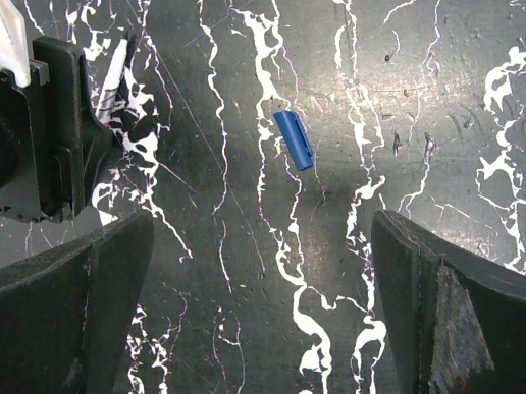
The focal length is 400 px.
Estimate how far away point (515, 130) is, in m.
0.255
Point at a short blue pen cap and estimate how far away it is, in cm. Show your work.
Location: (292, 139)
Opposite edges: (283, 110), (309, 169)
Size in pixels = √((309 - 283)² + (169 - 110)²) = 64 px
Real size ≈ 4.3 cm
Distance = focal length · real size / size in pixels = 400 · 4.3 / 64 = 26.9 cm
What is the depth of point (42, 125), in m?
0.185
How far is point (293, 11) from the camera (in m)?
0.272
